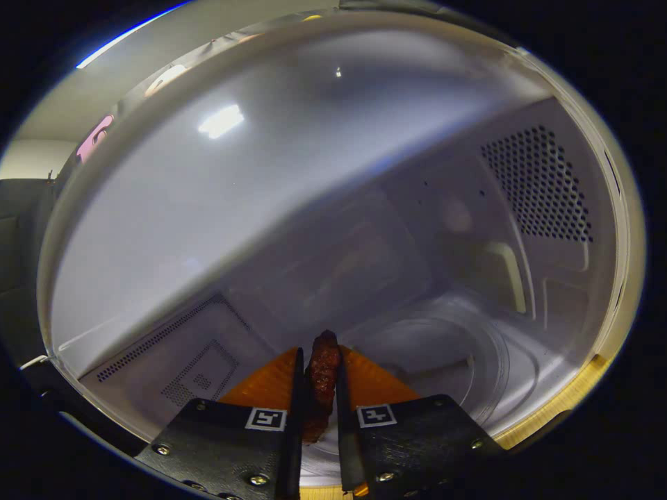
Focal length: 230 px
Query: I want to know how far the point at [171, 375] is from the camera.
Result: Maybe 113 millimetres.
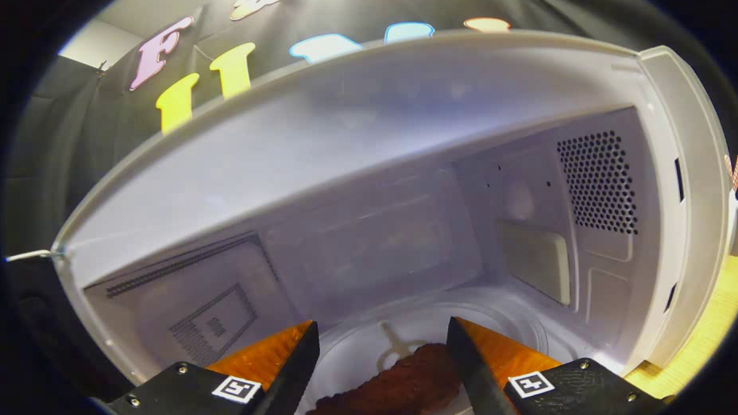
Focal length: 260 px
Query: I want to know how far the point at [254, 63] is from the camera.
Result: Maybe 472 millimetres.
